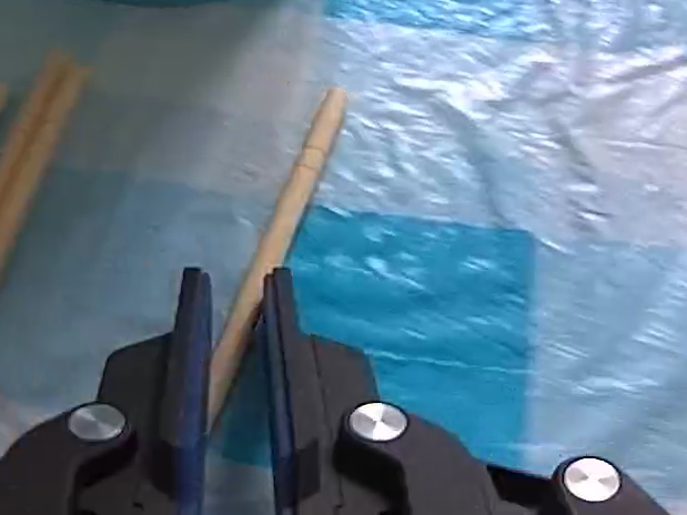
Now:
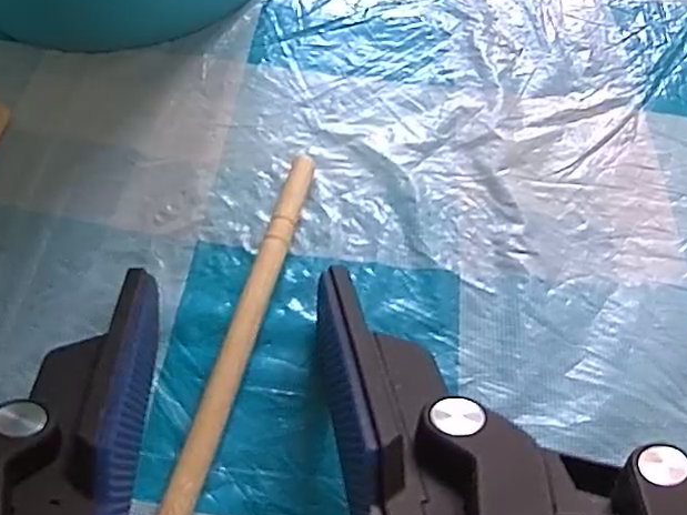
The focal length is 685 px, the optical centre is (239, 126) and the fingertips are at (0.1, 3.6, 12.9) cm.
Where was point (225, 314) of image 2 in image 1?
[312, 275]
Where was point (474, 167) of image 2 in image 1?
[550, 124]
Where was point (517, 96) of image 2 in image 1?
[591, 51]
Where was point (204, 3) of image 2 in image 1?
out of view
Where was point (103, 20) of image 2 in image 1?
out of view
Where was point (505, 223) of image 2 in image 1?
[580, 183]
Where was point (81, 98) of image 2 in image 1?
[158, 56]
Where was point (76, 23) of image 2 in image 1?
out of view
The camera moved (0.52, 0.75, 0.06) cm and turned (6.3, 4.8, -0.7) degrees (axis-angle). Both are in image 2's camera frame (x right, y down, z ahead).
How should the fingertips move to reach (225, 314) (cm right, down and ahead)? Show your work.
Same point in image 1: (312, 275)
Lens distortion: small
Corrected for the turn = (312, 275) rotated by (-6.3, -4.8, 0.7) degrees = (253, 356)
Parallax in y = 356 - 314 = 42 px
Pixels from centre = 356 - 126 = 230 px
Depth = (focal length * move down - pixels from centre * move ahead) / parallax = (685 * 0.75 - 230 * 0.06) / 42 = (513.75 - 13.8) / 42 = 499.95 / 42 = 11.9 cm
Right of the camera = (x - centre x) * depth / focal length = (225 - 239) * 11.9 / 685 = -0.2 cm
Down from the camera = (y - centre y) * depth / focal length = (314 - 126) * 11.9 / 685 = 3.3 cm
From the fingertips = (right, down, depth) - fingertips = (-0.2, 3.3, 11.9) - (0.1, 3.6, 12.9) = (-0.3, -0.3, -1.0) cm
Between the fingers? yes
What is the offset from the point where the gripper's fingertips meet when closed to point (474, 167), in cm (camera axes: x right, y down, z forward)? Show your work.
Same point in image 1: (550, 124)
Lens distortion: significant, but it mostly cancels in the depth
Corrected for the turn = (550, 124) rotated by (-6.3, -4.8, 0.7) degrees = (484, 202)
Parallax in y = 202 - 167 = 35 px
Pixels from centre = 202 - 126 = 76 px
Depth = (focal length * move down - pixels from centre * move ahead) / parallax = (685 * 0.75 - 76 * 0.06) / 35 = (513.75 - 4.56) / 35 = 509.19 / 35 = 14.5 cm
Right of the camera ~ 5.2 cm
Down from the camera ~ 0.9 cm
From the fingertips = (right, down, depth) - fingertips = (5.2, 0.9, 14.5) - (0.1, 3.6, 12.9) = (5.1, -2.7, 1.6) cm
Between the fingers? no
